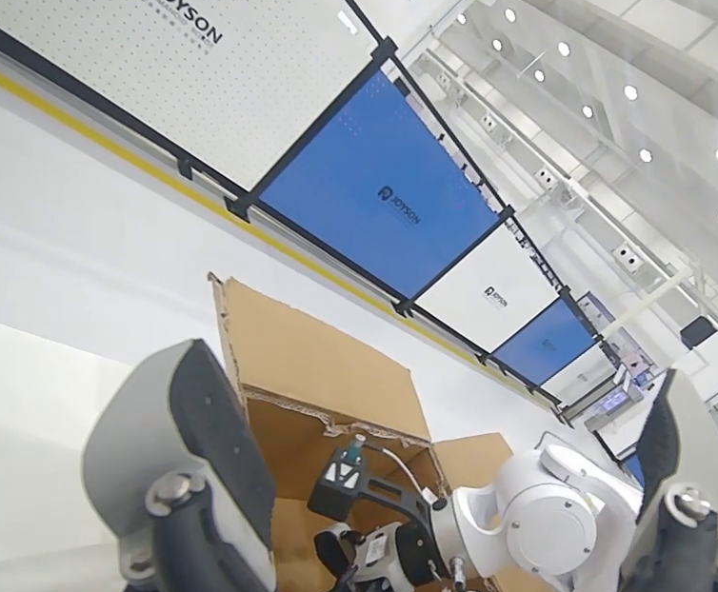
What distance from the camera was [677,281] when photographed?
23.087 feet

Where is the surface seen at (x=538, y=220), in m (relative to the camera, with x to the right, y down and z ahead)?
(3.292, -1.421, 8.188)

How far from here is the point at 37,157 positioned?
180.2cm

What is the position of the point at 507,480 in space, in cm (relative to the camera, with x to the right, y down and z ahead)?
(12.6, 15.9, 36.4)

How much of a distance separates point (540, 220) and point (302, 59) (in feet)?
22.67

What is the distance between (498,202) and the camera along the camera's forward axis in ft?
10.58

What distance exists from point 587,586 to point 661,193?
31.064 ft

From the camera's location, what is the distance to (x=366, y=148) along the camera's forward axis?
8.777 feet

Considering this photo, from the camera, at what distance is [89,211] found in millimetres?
1807

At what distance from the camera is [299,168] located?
2644 mm

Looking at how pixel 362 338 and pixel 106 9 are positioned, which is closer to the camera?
pixel 106 9

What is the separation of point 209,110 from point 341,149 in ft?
2.20

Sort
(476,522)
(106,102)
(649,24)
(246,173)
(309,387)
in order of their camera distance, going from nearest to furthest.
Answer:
1. (476,522)
2. (309,387)
3. (106,102)
4. (246,173)
5. (649,24)

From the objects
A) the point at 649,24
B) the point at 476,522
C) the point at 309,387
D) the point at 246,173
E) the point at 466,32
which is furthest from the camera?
the point at 466,32

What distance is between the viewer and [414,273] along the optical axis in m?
3.48

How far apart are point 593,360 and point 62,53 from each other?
19.202ft

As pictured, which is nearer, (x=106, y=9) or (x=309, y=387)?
(x=309, y=387)

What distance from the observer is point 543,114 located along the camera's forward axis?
8776 mm

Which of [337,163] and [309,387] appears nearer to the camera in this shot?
[309,387]

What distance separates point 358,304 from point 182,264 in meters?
1.37

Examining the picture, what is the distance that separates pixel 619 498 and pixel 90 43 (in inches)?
95.34

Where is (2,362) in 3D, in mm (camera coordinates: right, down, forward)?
(-325, 62, 456)

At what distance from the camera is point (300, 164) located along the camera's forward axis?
2.63 m
